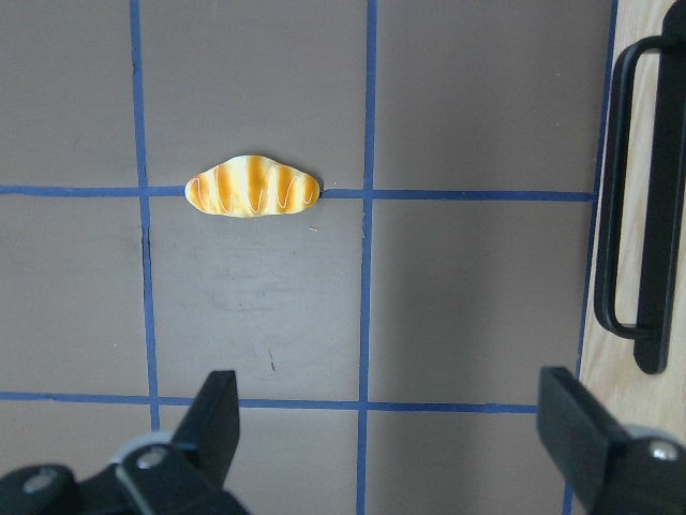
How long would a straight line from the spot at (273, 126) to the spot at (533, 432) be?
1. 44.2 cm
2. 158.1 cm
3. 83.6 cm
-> 1
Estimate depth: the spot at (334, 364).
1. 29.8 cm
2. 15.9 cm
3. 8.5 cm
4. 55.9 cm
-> 4
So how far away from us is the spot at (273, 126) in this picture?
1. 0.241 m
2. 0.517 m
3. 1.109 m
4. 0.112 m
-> 2
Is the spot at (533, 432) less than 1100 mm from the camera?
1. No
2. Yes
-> 2
